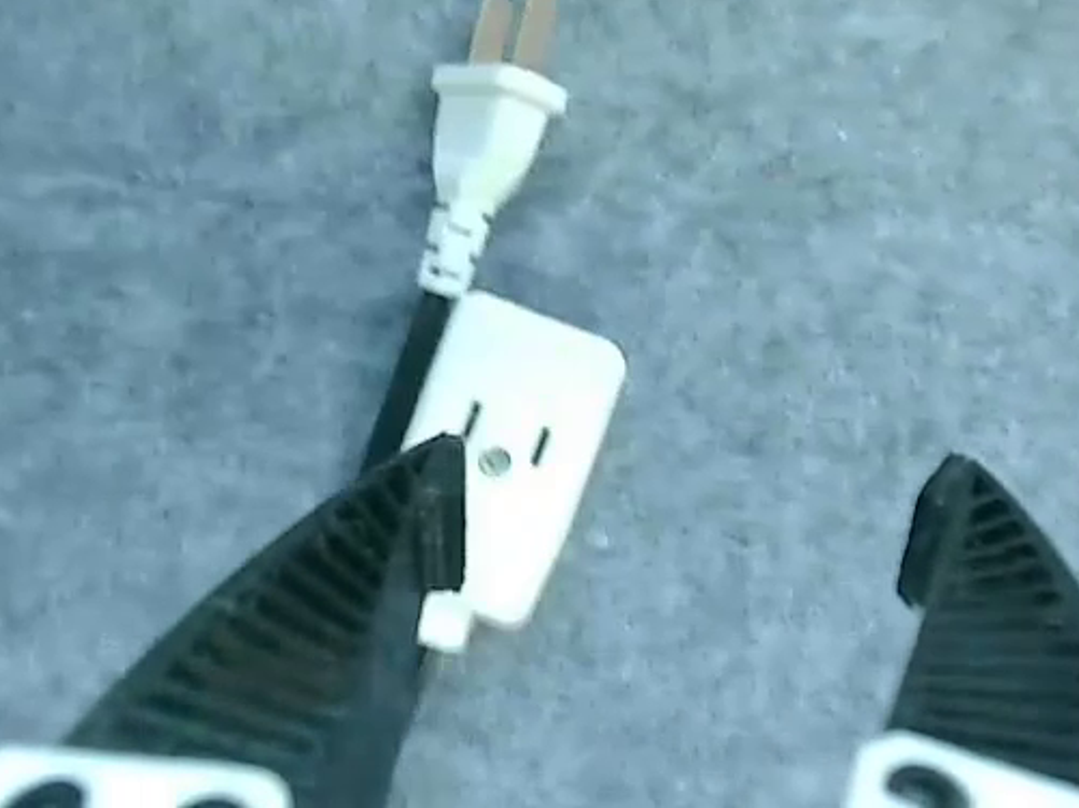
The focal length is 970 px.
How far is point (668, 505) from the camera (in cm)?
17.7
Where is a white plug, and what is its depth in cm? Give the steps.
Position in the image: (524, 382)
Endpoints: (425, 646), (550, 317)
Apparent size = √((550 − 425)² + (646 − 317)²) = 352 px
Actual size ≈ 5.9 cm
Depth = focal length × actual size ÷ apparent size = 970 × 5.9 ÷ 352 = 16.3 cm
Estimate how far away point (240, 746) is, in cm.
7.9
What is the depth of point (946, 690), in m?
0.085
